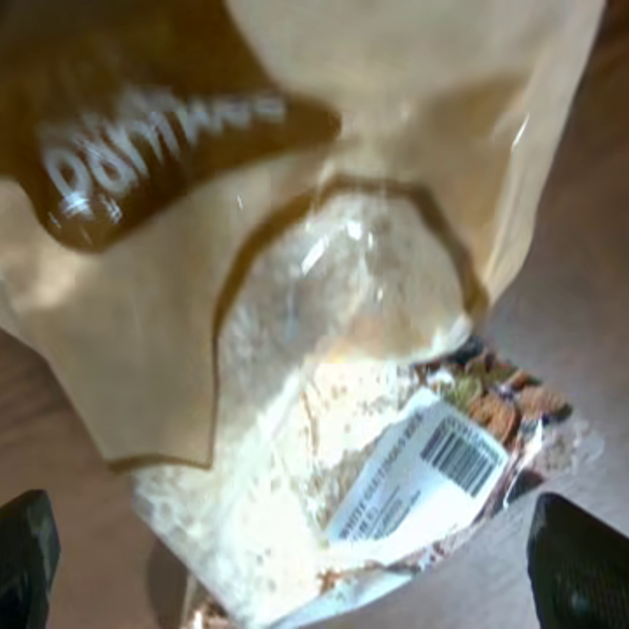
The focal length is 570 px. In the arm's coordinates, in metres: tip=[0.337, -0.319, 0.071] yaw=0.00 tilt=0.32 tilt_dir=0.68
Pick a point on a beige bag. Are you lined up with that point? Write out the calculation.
Beige bag: at (212, 184)
Spot straight below the gripper: (259, 444)
Offset right in the picture ≈ -0.009 m
Offset up in the picture ≈ 0.055 m
Picture right, in the arm's axes = (cos(yaw), sin(yaw)) = (cos(0.00), sin(0.00)) = (1.000, 0.000)
Picture up, in the arm's axes = (-sin(yaw), cos(yaw)) = (0.000, 1.000)
Move = offset right × picture right + offset up × picture up = -0.009 × (1.000, 0.000) + 0.055 × (0.000, 1.000) = (-0.009, 0.055) m
New position = tip + move = (0.337, -0.319) + (-0.009, 0.055) = (0.328, -0.264) m
Distance to move = √((-0.009)² + 0.055²) = 0.056 m
Lined up (within 0.02 m)? 0.056 ≥ 0.02, so no
